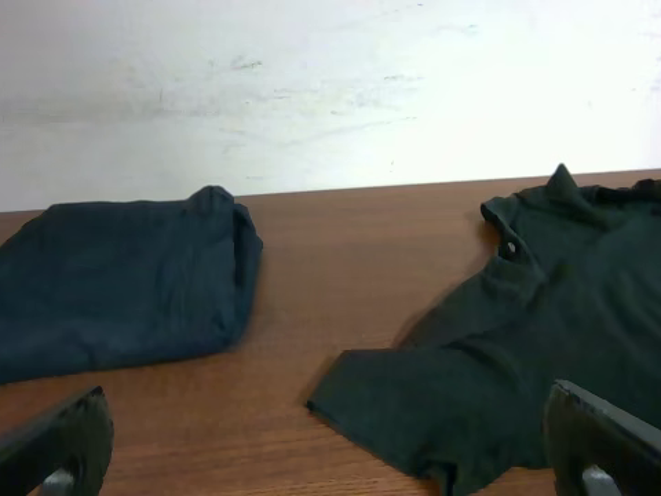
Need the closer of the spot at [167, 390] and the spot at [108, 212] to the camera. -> the spot at [167, 390]
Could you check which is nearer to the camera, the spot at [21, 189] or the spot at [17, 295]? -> the spot at [17, 295]
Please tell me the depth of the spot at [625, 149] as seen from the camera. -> 632 millimeters
